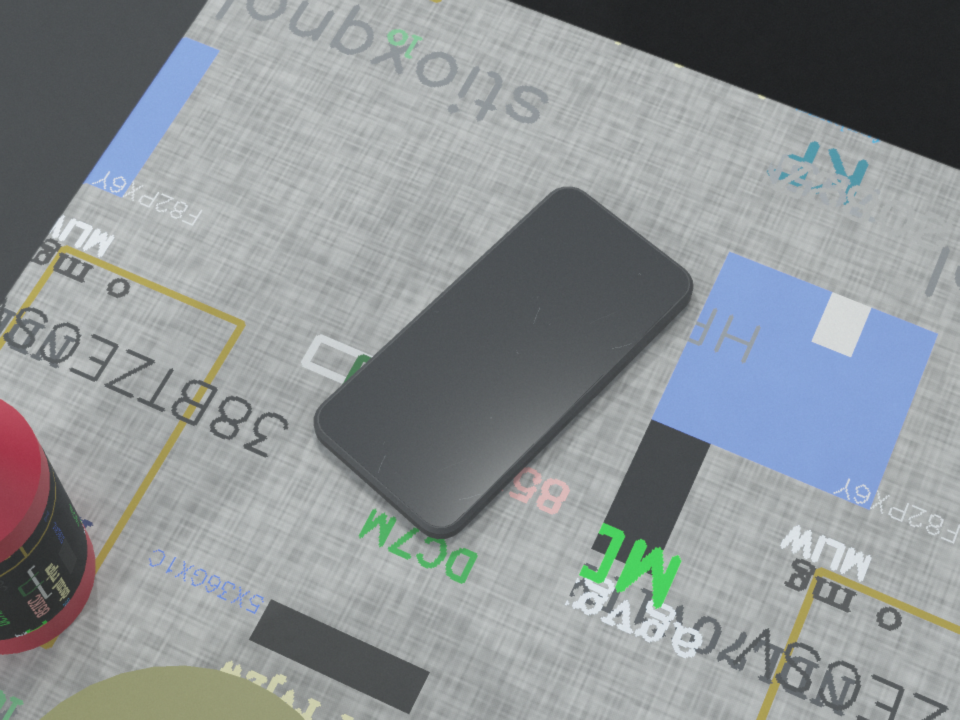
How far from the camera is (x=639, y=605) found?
0.582 meters

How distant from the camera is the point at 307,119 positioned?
2.207 ft

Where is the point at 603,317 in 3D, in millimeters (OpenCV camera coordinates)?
(45, -15, 624)

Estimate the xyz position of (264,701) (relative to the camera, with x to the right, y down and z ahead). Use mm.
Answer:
(-65, 103, 517)

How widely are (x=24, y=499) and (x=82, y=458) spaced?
0.336 feet

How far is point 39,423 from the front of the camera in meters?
0.612

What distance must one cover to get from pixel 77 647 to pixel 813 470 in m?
0.261

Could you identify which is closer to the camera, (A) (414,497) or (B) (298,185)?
(A) (414,497)

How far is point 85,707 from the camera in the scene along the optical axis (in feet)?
1.693

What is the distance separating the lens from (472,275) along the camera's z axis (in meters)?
0.632

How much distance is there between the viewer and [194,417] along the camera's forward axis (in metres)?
0.613

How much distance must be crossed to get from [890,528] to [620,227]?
0.486 ft

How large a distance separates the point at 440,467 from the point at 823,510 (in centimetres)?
13.5

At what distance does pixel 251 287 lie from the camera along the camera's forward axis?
25.11 inches

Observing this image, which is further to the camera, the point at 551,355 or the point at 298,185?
the point at 298,185

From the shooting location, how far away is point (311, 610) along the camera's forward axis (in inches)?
22.86

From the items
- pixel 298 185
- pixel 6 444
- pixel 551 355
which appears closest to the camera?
pixel 6 444

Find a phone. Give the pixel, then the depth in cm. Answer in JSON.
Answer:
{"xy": [502, 361], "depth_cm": 61.5}
